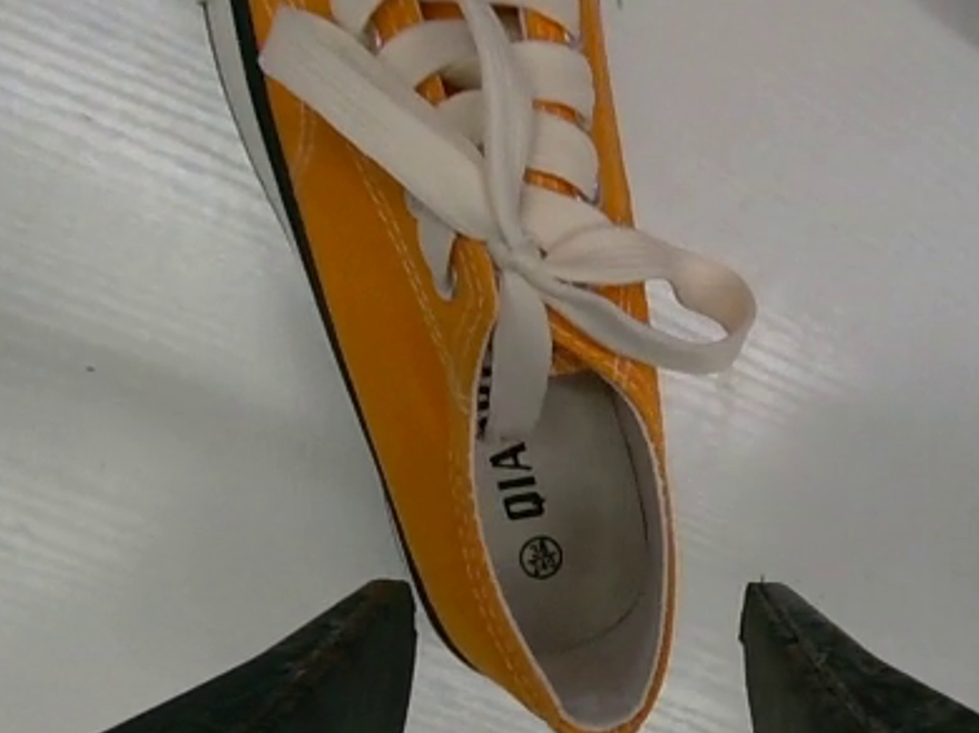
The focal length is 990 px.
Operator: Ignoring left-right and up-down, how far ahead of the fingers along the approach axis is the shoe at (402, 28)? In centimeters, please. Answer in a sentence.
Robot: To be level with the shoe at (402, 28), the gripper must still advance 9 cm.
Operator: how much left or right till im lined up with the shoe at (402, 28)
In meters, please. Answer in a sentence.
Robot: Measured sideways from the fingers, the position of the shoe at (402, 28) is 0.03 m to the left.
